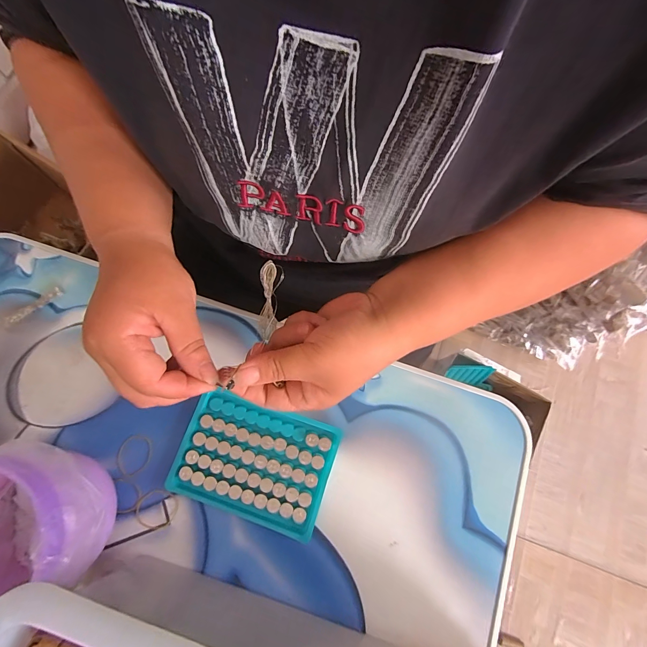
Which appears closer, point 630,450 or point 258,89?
point 258,89

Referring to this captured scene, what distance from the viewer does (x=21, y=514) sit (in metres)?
0.264

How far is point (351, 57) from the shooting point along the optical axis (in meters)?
0.156

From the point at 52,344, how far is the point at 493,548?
1.455 feet

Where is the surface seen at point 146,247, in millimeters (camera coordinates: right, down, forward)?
(-116, -50, 210)

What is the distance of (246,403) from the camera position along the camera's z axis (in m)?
0.298

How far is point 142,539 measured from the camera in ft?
0.897

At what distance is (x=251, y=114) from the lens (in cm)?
17.5

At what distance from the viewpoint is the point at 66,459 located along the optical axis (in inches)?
9.05

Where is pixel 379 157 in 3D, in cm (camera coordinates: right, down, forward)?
(3.2, -9.3, 18.0)

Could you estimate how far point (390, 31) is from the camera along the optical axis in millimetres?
145

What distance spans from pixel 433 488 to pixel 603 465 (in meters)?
0.825

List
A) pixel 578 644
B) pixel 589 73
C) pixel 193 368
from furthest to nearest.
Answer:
pixel 578 644
pixel 193 368
pixel 589 73

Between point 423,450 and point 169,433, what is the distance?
0.232m

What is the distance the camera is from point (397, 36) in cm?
14.5

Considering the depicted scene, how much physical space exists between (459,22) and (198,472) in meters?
0.335

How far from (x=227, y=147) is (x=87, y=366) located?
0.256 metres

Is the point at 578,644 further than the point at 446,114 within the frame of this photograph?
Yes

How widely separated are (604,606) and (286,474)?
94.3 cm

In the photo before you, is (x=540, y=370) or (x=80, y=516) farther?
(x=540, y=370)

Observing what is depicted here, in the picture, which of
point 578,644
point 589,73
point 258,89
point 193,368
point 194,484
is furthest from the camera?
point 578,644

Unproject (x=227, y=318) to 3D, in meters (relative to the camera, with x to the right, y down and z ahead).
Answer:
(-0.091, -0.005, 0.306)

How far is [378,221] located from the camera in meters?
0.207
